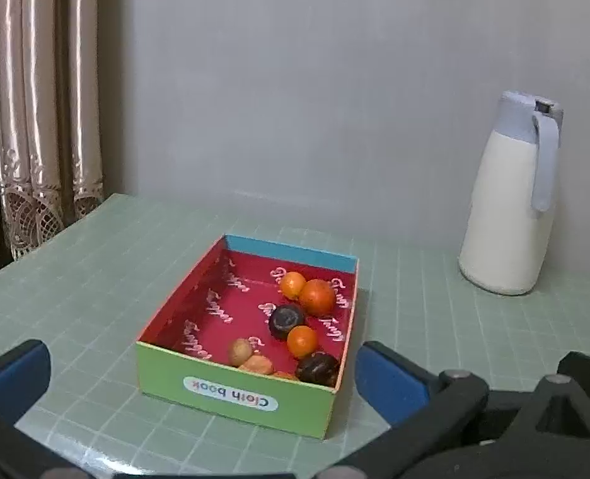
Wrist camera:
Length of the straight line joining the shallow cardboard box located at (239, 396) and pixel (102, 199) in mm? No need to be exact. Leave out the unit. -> 592
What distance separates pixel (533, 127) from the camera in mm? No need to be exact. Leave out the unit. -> 524
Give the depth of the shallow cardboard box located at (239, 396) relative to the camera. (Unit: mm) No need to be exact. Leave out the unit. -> 351
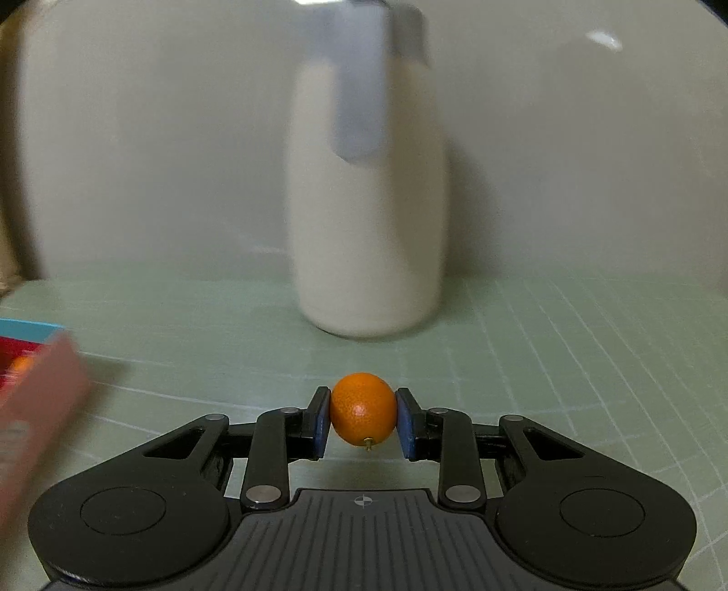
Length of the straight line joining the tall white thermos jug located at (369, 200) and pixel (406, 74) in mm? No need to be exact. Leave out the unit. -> 96
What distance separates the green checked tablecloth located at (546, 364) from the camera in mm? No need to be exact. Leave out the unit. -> 228
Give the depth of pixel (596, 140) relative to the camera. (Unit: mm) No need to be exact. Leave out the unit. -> 293
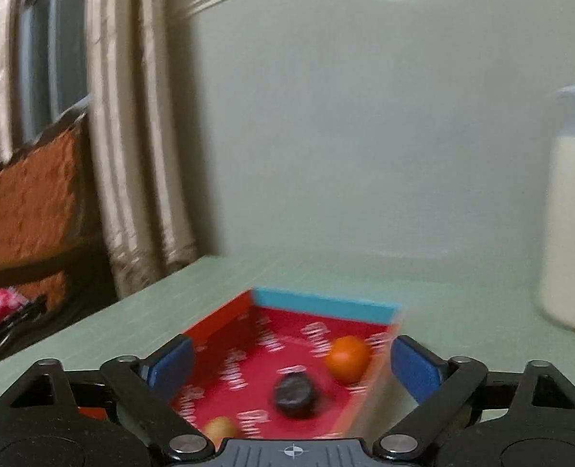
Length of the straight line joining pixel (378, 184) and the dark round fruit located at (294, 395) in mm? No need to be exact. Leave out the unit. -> 371
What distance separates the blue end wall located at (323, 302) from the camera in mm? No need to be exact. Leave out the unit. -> 347
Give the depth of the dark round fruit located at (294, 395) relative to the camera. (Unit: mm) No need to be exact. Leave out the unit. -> 256
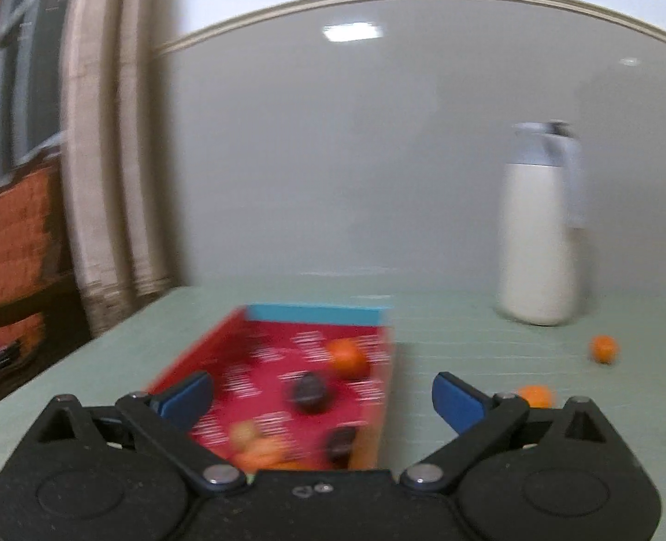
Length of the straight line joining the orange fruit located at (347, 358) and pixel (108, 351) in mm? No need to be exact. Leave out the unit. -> 337
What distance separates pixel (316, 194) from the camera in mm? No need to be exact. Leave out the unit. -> 589
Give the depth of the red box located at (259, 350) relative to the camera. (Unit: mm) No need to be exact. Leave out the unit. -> 389
